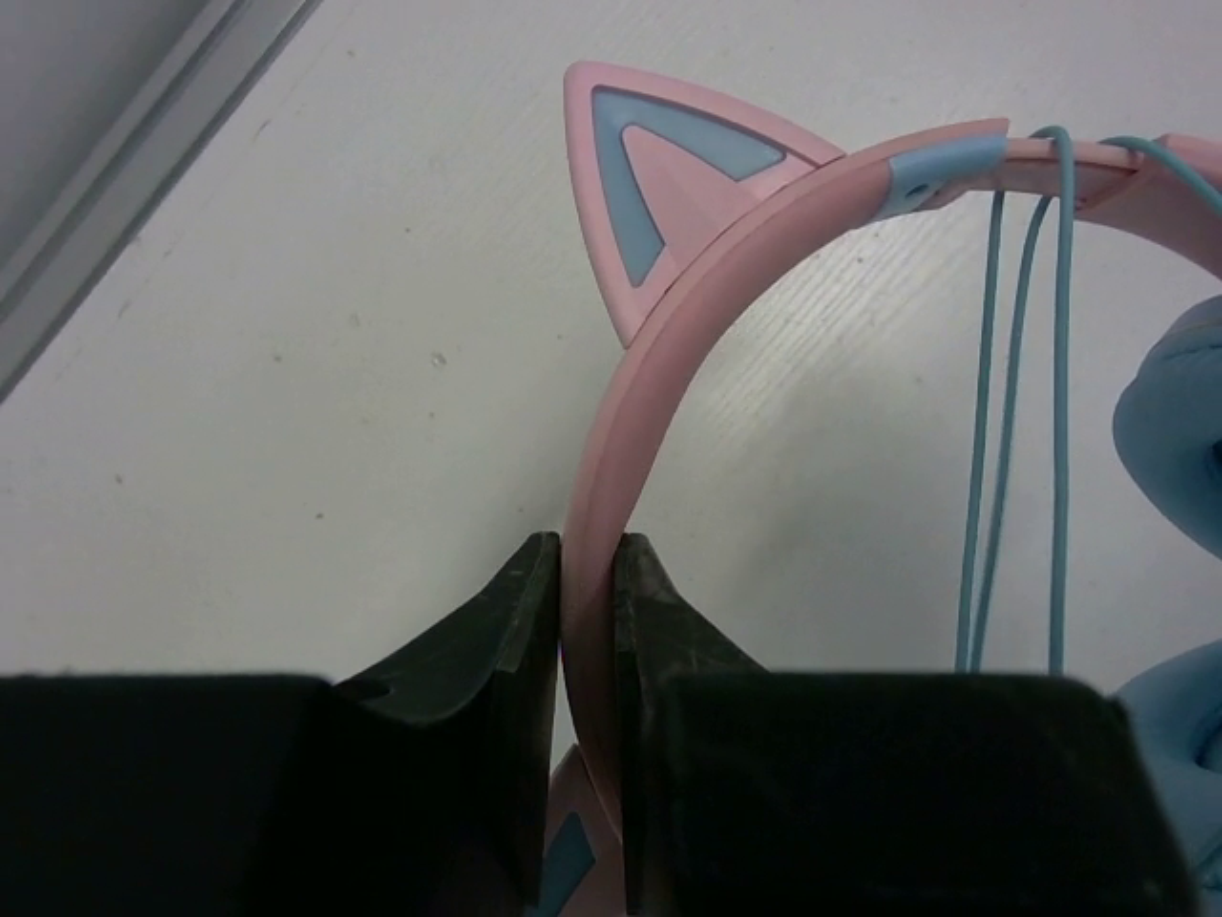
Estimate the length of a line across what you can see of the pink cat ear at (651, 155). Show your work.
Physical span ≈ 3.9 cm
Edge pixels: (573, 66), (720, 233)
Span in pixels = sqrt((720 - 573)^2 + (233 - 66)^2) = 222 px
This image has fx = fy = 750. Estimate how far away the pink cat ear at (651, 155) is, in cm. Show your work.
Distance = focal length * physical span / span in pixels = 750 * 3.9 / 222 = 13.2 cm
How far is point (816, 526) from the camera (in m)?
0.347
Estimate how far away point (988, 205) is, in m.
0.337
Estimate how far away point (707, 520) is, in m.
0.352
